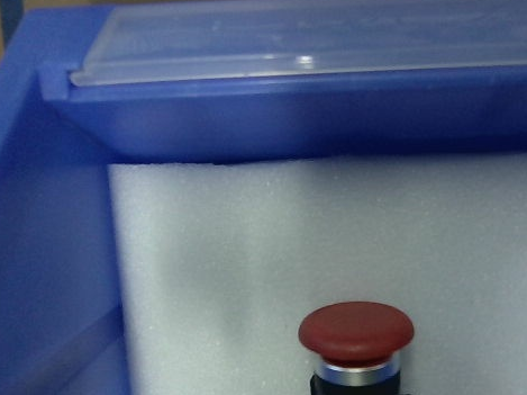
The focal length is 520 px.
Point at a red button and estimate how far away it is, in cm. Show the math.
Pixel: (356, 333)
Opposite edges: (299, 334), (412, 334)
Size in the image = 412 - 299 = 113 px
Actual size ≈ 3.7 cm
Distance from the camera = focal length × actual size / size in the image = 520 × 3.7 / 113 = 17.0 cm
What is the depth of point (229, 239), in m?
0.19
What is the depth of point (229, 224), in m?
0.19
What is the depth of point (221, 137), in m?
0.17
